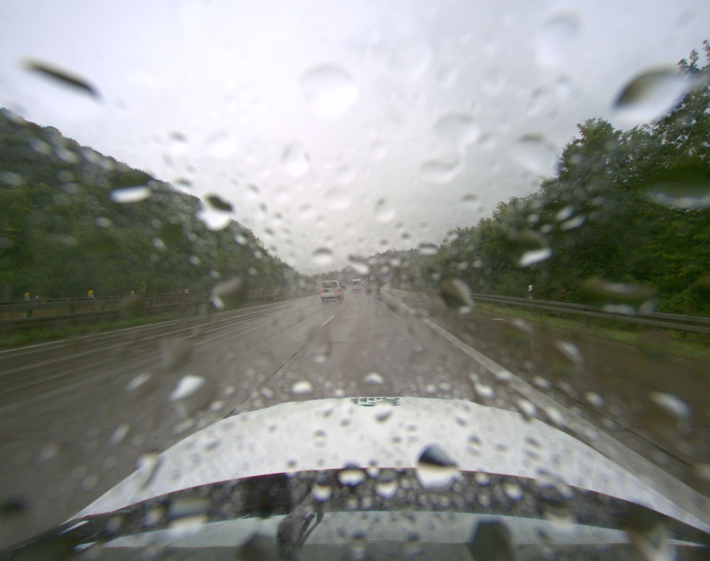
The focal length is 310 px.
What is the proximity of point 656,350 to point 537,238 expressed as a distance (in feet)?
50.6

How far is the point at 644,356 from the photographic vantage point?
18.7ft

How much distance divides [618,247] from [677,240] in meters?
6.12

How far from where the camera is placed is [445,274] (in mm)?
45068

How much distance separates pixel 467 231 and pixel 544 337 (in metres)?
31.2

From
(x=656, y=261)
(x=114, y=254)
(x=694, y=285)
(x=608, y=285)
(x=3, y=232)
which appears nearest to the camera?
(x=694, y=285)

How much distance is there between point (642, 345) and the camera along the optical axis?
6395 millimetres

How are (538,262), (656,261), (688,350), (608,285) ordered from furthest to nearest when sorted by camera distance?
(538,262)
(608,285)
(656,261)
(688,350)

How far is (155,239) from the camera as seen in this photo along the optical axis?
2396 inches

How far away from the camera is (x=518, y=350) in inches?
261

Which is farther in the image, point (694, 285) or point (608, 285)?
point (608, 285)

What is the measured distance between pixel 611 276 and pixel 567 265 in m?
2.22

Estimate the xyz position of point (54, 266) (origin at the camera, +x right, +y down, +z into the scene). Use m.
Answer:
(-32.87, -1.49, 35.66)

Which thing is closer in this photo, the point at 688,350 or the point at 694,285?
the point at 688,350

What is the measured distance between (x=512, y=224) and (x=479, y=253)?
6586 mm

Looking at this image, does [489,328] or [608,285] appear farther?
[608,285]

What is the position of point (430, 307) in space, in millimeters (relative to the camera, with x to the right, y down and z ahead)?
(8896, 3101, 35389)

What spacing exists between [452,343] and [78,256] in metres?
50.6

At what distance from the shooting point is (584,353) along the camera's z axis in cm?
610

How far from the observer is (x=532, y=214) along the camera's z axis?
2063 cm

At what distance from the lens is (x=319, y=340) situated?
8.70 metres

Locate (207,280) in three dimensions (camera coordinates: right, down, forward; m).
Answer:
(-31.71, 0.05, 68.67)

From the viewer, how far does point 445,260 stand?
1879 inches
